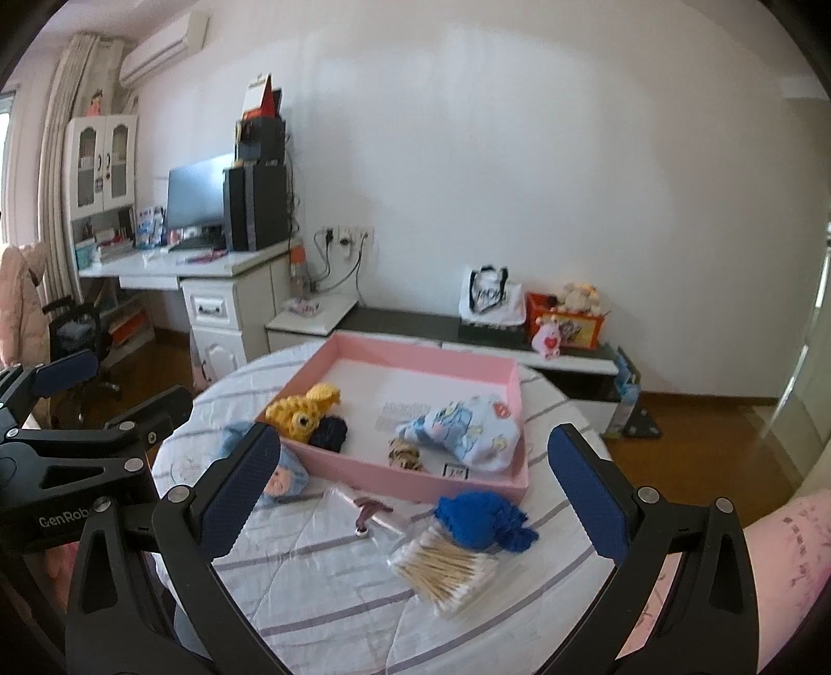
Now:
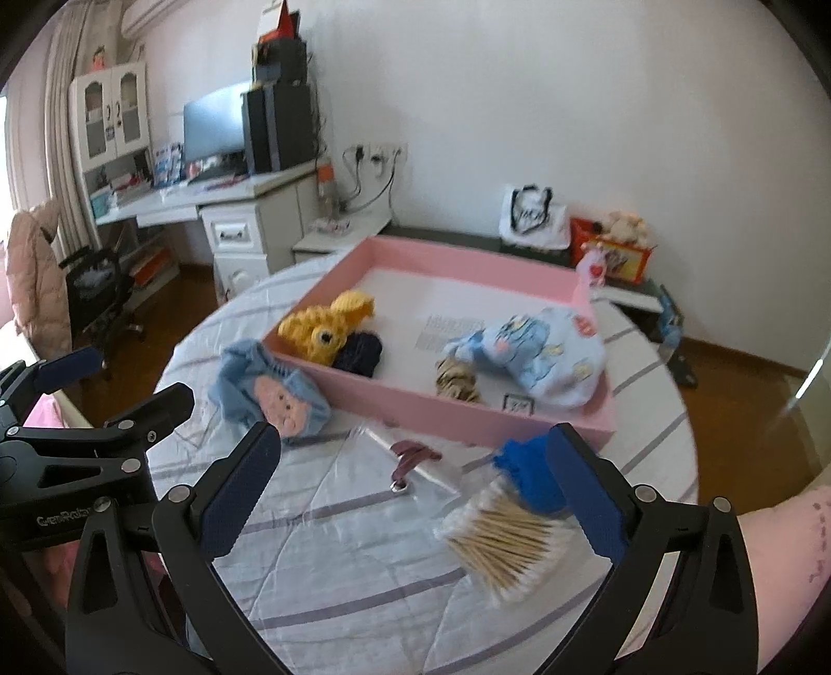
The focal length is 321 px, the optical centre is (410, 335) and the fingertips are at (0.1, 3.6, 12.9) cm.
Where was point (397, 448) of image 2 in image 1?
[358, 502]
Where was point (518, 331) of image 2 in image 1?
[448, 416]
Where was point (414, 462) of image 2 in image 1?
[372, 512]
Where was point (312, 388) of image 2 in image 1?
[294, 459]
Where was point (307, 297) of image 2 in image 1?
[287, 387]
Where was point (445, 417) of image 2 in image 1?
[397, 482]
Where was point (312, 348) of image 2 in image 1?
[293, 429]
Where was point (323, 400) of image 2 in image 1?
[303, 469]
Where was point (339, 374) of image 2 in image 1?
[314, 450]
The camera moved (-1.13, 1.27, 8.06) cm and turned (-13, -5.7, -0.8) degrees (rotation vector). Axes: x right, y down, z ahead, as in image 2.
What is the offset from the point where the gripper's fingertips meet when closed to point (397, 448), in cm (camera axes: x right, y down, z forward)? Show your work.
In image 1: (358, 502)
Lens distortion: too large to triangulate
Estimated depth ≈ 18.1 cm
Right of the camera ≈ -0.8 cm
Down from the camera ≈ 6.7 cm
Offset = (right, down, depth) - fingertips = (-0.8, 6.7, 18.1) - (0.1, 3.6, 12.9) = (-0.9, 3.1, 5.2) cm
Would the fingertips close on that exact spot? no
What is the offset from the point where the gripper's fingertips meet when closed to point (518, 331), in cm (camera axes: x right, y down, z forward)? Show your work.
In image 1: (448, 416)
Lens distortion: too large to triangulate
Estimated depth ≈ 22.2 cm
Right of the camera ≈ 7.7 cm
Down from the camera ≈ -0.3 cm
Offset = (right, down, depth) - fingertips = (7.7, -0.3, 22.2) - (0.1, 3.6, 12.9) = (7.6, -3.9, 9.3) cm
Would the fingertips close on that exact spot? no
